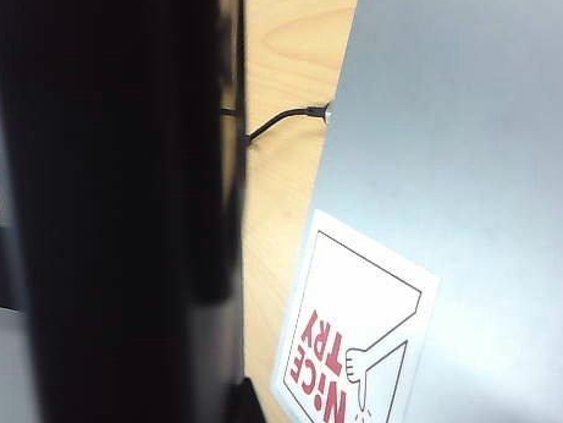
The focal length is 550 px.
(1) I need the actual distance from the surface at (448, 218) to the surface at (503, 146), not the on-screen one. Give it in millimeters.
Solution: 29 mm.
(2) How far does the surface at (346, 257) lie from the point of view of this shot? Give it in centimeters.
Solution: 23.3 cm.
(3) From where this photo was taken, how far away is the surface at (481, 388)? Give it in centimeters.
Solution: 16.3 cm.
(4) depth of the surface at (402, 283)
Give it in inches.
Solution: 7.8 in.
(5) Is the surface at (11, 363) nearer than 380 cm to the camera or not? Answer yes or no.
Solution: Yes.
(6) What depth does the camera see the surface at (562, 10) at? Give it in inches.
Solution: 6.0 in.
